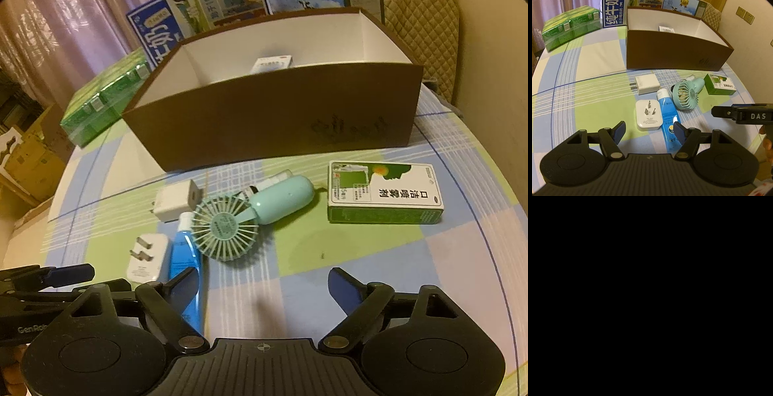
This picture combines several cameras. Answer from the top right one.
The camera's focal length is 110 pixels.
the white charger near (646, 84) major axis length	7 cm.
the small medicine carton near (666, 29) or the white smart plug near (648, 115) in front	The white smart plug.
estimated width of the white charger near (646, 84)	5 cm.
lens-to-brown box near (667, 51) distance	26 cm.
